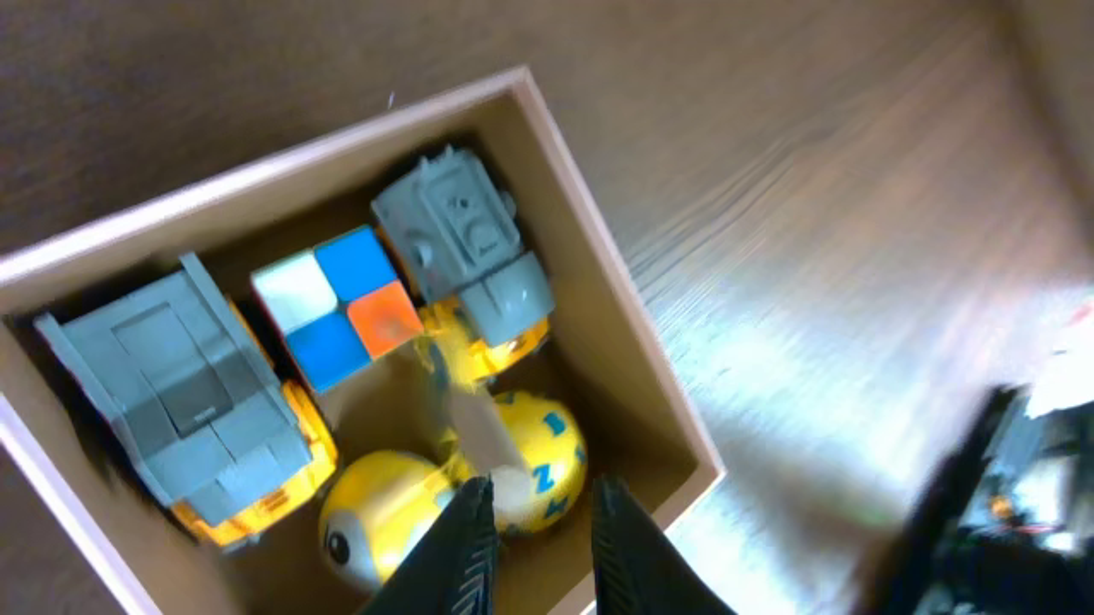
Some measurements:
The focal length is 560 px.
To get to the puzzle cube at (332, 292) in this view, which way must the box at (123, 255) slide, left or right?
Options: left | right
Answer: right
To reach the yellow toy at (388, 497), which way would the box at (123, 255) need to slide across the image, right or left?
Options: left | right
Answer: right
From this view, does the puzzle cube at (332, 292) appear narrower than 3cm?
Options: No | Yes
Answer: No
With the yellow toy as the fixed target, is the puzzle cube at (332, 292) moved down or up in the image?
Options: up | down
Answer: down
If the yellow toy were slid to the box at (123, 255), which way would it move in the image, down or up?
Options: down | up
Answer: up
